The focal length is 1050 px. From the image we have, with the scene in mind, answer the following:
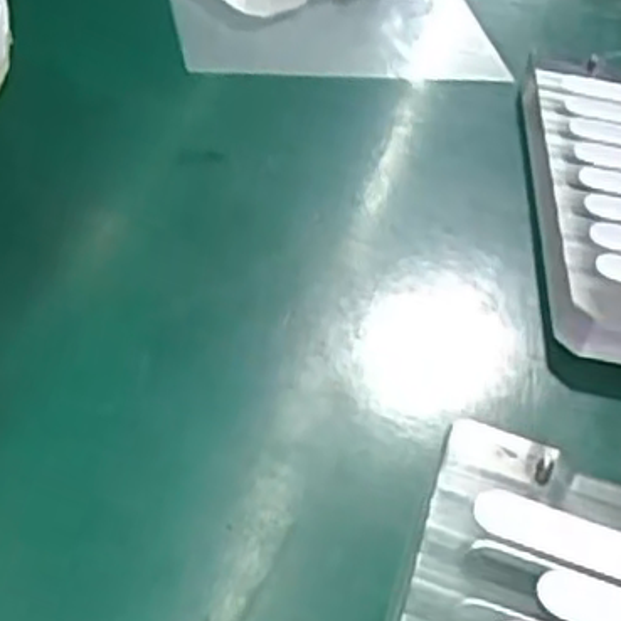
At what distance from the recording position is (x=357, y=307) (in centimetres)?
24.3

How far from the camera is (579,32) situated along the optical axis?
353 mm

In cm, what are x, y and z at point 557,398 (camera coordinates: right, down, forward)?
(5.4, 1.9, 22.9)

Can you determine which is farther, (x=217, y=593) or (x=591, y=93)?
(x=591, y=93)

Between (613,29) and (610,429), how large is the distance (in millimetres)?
187

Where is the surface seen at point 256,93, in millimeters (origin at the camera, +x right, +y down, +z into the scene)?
(-15, -62, 296)

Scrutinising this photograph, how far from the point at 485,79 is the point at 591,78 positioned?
0.108ft

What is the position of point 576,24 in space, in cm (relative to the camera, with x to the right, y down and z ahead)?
(9.1, -9.8, 35.7)

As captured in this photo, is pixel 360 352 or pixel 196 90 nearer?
pixel 360 352

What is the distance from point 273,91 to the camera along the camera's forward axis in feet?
0.98

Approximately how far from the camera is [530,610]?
0.18 meters

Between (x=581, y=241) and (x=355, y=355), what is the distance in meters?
0.07

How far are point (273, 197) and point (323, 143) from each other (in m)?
0.03

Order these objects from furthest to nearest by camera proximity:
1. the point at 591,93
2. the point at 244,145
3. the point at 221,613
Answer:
the point at 591,93 > the point at 244,145 > the point at 221,613

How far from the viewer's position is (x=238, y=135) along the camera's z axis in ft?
0.92

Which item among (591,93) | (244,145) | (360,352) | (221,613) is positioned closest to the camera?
(221,613)

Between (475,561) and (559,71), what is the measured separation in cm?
17.9

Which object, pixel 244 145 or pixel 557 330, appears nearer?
pixel 557 330

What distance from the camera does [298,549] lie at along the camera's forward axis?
0.633 feet

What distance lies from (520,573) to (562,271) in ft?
0.28

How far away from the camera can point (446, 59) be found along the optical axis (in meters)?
0.33

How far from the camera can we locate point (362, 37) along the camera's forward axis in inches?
13.06

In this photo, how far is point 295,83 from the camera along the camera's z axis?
30.5 cm
